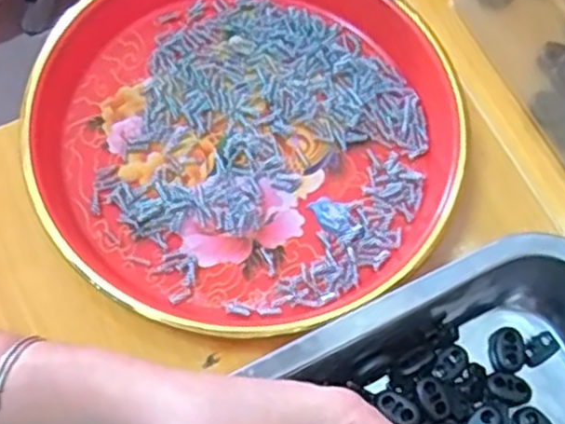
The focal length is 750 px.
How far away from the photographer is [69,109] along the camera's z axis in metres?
0.405

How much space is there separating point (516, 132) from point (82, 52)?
0.805 ft

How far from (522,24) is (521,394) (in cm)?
22.7

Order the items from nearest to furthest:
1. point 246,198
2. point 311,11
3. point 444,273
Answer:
point 444,273
point 246,198
point 311,11

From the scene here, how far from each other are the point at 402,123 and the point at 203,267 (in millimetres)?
137

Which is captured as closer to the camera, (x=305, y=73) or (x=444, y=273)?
(x=444, y=273)

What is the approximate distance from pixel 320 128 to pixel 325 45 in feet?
0.175

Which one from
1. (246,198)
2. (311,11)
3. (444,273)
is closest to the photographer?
(444,273)

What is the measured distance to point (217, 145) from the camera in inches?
15.99

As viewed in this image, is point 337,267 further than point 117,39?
No

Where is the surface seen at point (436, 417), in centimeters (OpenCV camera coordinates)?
(7.1, 9.5, 34.5)

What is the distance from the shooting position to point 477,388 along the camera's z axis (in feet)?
1.179

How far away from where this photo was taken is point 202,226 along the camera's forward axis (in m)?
0.385

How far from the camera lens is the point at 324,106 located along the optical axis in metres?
0.422

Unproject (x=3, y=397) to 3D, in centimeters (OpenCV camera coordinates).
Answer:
(-10.5, 7.0, 26.9)

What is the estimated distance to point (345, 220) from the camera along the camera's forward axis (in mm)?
393

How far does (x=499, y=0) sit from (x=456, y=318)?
209 millimetres

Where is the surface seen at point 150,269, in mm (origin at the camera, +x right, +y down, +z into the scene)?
(-67, 29, 374)

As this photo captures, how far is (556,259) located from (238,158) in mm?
165

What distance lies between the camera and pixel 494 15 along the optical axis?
472mm

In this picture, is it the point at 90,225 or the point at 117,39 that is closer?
the point at 90,225

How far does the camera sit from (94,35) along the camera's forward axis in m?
0.418

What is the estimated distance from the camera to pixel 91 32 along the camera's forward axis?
16.38 inches
